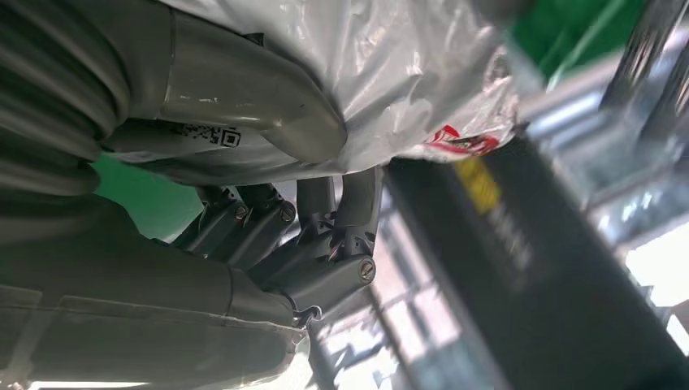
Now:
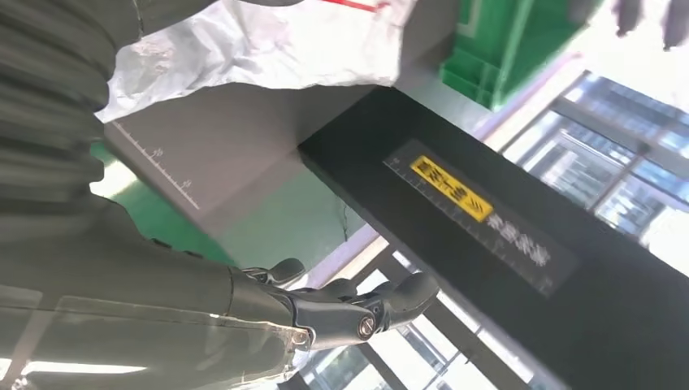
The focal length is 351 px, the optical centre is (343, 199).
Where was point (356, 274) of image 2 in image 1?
hidden
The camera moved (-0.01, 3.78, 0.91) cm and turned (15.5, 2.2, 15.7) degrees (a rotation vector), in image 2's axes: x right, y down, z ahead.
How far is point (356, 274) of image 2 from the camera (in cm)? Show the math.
Same point in image 1: hidden, so can't triangulate
Estimated depth ~ 282.1 cm
